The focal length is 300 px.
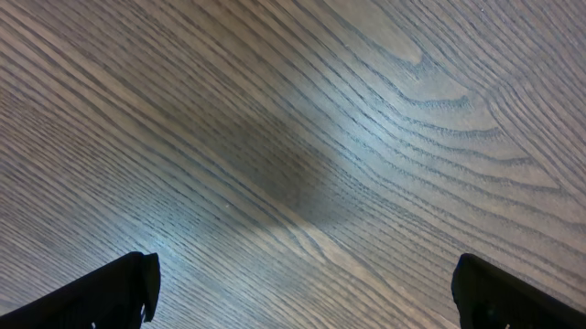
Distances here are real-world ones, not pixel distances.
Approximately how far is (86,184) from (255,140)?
0.349ft

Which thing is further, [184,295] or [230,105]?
[184,295]

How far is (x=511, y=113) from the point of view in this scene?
185 mm

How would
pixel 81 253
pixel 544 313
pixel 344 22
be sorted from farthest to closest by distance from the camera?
pixel 81 253
pixel 344 22
pixel 544 313

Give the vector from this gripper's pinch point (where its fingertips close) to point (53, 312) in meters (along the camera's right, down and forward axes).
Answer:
(-0.051, -0.002, -0.031)

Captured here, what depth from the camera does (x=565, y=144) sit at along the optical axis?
19.2 centimetres

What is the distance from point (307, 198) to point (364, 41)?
3.95 inches

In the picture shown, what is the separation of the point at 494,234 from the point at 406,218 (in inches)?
2.58

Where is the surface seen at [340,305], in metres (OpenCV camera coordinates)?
(0.033, 0.099, 0.209)

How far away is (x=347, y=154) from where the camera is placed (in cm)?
18.5

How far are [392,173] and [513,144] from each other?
81 mm

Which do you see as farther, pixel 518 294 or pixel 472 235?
pixel 472 235

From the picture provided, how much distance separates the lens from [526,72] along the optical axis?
0.591ft

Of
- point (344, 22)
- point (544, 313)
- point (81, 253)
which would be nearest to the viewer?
point (544, 313)

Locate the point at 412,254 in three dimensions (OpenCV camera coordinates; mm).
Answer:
(81, 61, 203)

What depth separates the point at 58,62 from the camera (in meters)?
0.16

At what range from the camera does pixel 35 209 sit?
181 millimetres

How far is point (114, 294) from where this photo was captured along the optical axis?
0.08 m

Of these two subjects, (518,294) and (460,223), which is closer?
(518,294)

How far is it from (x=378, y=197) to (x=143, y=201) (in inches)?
5.85

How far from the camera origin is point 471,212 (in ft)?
0.65

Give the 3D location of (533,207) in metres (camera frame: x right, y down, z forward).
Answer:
(0.164, 0.029, 0.201)

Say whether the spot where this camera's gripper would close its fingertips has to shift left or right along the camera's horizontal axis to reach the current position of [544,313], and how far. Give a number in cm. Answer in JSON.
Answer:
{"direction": "right", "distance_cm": 5.2}

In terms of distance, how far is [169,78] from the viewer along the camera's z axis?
16.9 centimetres

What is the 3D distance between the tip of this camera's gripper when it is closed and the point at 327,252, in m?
0.11

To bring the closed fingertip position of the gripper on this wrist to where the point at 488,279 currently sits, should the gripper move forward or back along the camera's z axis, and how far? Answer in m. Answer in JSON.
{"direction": "back", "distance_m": 0.021}

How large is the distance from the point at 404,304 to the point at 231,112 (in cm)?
17.9
